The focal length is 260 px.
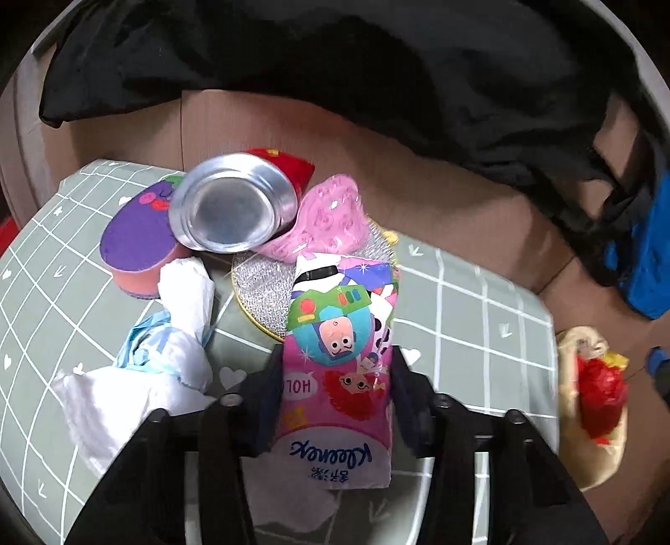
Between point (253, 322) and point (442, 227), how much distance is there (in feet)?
0.595

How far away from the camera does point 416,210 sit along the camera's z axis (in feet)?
0.707

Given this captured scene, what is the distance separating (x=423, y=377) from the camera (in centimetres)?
9.4

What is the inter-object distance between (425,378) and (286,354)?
0.060m

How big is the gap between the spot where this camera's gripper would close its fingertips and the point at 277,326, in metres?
0.040

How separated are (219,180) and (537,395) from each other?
0.902 feet

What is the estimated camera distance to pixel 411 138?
148 millimetres

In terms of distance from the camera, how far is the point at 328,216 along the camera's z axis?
135 millimetres

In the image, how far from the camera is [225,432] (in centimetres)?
6.1

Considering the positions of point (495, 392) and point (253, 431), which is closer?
point (253, 431)

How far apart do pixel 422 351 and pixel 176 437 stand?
150mm

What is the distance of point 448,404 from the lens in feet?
0.246

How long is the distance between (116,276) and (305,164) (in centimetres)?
13.4

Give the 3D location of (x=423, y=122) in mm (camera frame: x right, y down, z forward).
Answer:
(55, -101, 132)

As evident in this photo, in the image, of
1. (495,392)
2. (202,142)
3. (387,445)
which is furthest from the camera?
(202,142)

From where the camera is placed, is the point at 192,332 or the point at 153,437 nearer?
the point at 153,437

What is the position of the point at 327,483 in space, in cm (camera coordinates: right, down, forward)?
(-0.3, 8.2, 8.3)

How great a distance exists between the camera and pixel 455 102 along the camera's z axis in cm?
11.3

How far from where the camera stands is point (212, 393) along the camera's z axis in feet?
0.380

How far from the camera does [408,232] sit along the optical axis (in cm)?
23.4

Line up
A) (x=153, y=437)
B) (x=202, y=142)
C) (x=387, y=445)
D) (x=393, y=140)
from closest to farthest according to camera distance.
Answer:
(x=153, y=437) < (x=387, y=445) < (x=393, y=140) < (x=202, y=142)

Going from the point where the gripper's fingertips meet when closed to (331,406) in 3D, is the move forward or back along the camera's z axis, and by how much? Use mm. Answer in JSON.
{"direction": "back", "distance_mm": 32}

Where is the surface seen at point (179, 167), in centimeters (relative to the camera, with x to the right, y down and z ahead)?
(-17.5, -12.9, 22.8)

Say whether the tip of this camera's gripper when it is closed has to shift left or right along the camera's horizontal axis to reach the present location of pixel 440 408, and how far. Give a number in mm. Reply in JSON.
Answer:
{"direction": "right", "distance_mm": 35}

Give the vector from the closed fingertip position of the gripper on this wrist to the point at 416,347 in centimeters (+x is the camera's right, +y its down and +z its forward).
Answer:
(5.4, 0.8, 3.3)

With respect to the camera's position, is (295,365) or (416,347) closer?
(295,365)

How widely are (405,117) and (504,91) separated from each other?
0.072 m
